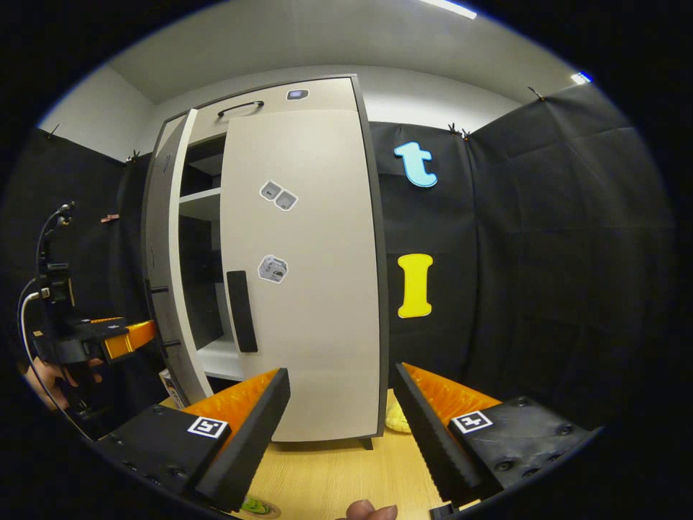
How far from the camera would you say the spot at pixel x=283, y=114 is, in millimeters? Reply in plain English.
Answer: The spot at pixel x=283, y=114 sits about 368 millimetres away.
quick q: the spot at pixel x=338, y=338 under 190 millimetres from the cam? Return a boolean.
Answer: False
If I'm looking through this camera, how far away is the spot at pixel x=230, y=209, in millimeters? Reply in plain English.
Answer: I'd estimate 358 millimetres.
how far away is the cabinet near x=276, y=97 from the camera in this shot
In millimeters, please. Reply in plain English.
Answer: 393 millimetres, roughly.
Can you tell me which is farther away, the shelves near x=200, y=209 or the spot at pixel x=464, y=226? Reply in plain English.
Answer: The spot at pixel x=464, y=226 is the more distant one.
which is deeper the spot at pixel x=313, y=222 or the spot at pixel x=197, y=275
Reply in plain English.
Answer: The spot at pixel x=197, y=275 is the more distant one.
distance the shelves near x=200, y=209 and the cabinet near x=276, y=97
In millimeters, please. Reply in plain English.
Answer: They're about 372 millimetres apart.
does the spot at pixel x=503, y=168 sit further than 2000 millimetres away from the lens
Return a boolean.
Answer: False
